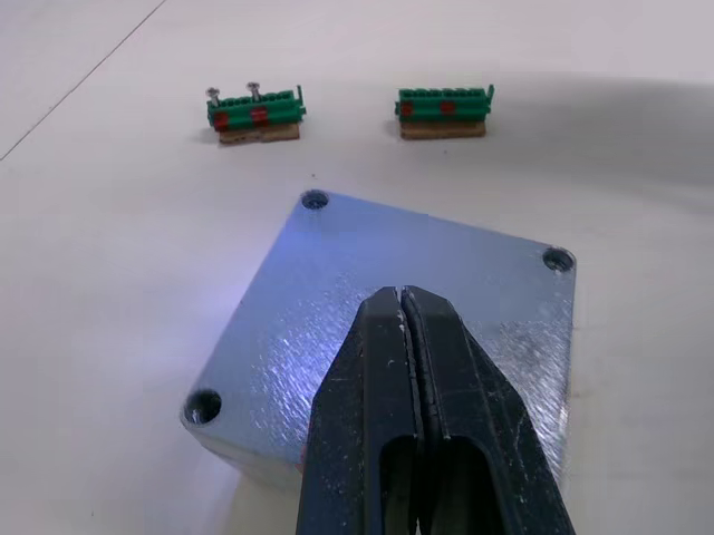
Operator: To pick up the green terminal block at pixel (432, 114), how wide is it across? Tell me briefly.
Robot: The green terminal block at pixel (432, 114): about 23 mm.
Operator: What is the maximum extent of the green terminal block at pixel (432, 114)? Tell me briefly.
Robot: I'd put the green terminal block at pixel (432, 114) at 47 mm.
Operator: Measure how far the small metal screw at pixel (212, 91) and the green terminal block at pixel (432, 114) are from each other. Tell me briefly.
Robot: Somewhere around 106 mm.
